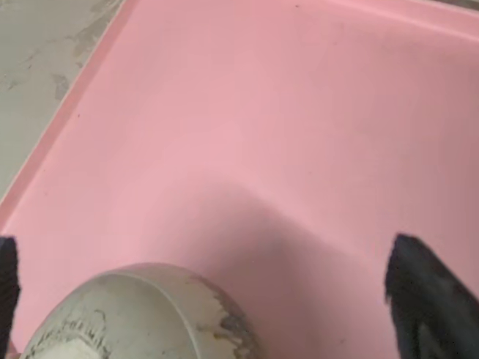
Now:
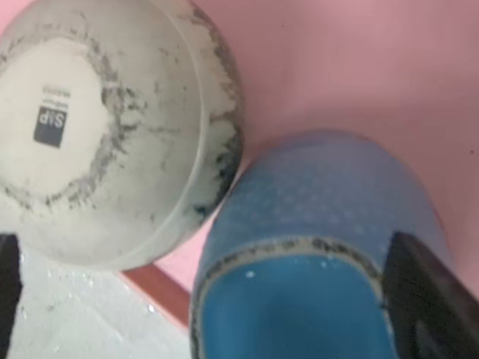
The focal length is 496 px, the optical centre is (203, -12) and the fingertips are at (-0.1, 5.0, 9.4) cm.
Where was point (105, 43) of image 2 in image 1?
[114, 355]
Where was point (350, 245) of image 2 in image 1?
out of view
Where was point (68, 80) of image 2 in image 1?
out of view
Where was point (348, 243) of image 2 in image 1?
out of view
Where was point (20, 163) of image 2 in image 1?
out of view
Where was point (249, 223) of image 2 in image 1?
out of view
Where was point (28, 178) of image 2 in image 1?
out of view
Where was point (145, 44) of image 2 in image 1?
out of view
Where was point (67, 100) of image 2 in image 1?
out of view
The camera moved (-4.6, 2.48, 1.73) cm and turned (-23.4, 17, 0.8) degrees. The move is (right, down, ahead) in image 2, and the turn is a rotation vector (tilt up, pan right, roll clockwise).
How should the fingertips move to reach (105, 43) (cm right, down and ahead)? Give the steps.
Same point in image 1: (114, 355)
Lens distortion: small
Corrected for the turn = (114, 355) rotated by (23.4, -17, -0.8) degrees = (-16, 123)
Shift in x = -16 - 105 = -121 px
Pixels from centre = -16 - 203 = -219 px
Depth = (focal length * move right - pixels from centre * move ahead) / shift = (496 * (-4.6) - (-219) * 1.73) / (-121) = (-2281.6 - (-378.87)) / (-121) = -1902.73 / (-121) = 15.7 cm
Right of the camera = (x - centre x) * depth / focal length = (105 - 203) * 15.7 / 496 = -3.1 cm
Down from the camera = (y - centre y) * depth / focal length = (43 - (-12)) * 15.7 / 496 = 1.7 cm
From the fingertips = (right, down, depth) - fingertips = (-3.1, 1.7, 15.7) - (-0.1, 5.0, 9.4) = (-3.0, -3.3, 6.3) cm
If I closed now, would that point be between the fingertips? no
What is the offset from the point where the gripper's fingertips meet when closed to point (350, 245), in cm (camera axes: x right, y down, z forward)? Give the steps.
Same point in image 1: out of view, so can't triangulate
Depth ~ 10.9 cm
Right of the camera ~ 3.3 cm
Down from the camera ~ 5.3 cm
From the fingertips = (right, down, depth) - fingertips = (3.3, 5.3, 10.9) - (-0.1, 5.0, 9.4) = (3.4, 0.3, 1.5) cm
If I closed now, would that point be between the fingertips? maybe
